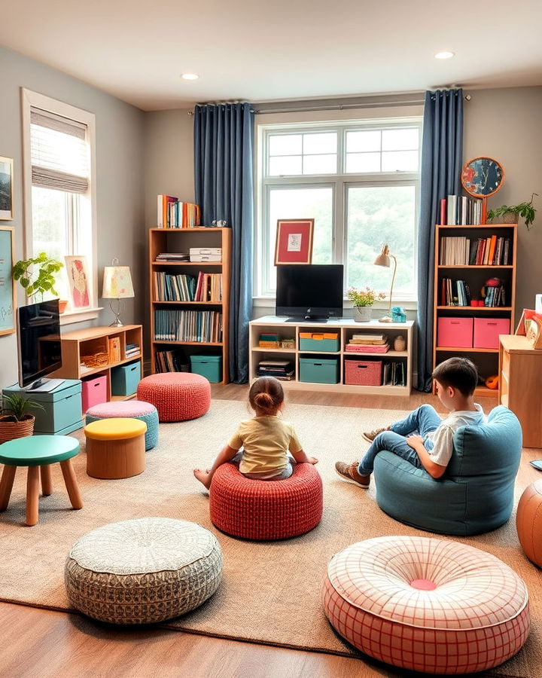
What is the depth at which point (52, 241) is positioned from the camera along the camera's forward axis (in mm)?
5395

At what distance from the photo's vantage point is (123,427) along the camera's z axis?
3.69 metres

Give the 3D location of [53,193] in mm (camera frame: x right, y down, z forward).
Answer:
(-1787, -1194, 5395)

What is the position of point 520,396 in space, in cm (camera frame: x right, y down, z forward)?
(162, 37, 427)

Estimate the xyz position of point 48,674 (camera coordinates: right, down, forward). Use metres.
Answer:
(-0.66, 0.99, 1.95)

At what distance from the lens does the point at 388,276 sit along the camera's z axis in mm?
6324

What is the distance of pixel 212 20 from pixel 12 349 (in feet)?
8.69

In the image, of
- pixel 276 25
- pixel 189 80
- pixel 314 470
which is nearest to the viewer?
pixel 314 470

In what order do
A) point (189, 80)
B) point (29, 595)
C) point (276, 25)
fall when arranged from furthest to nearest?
point (189, 80)
point (276, 25)
point (29, 595)

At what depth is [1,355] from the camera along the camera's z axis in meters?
4.66

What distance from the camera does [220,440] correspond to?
4379 millimetres

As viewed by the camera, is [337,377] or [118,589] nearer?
[118,589]

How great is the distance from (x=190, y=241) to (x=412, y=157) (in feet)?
7.64

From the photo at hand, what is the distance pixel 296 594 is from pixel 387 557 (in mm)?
377

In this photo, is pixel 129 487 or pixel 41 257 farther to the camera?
pixel 41 257

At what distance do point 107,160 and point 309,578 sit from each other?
4.60 meters

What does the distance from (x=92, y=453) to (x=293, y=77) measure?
3.55 metres

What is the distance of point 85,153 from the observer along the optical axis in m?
5.68

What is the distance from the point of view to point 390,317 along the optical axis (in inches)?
242

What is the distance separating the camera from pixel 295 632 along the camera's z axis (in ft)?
7.07

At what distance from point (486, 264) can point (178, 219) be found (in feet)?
9.47

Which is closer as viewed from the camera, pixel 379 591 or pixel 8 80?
pixel 379 591

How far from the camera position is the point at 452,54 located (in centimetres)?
489
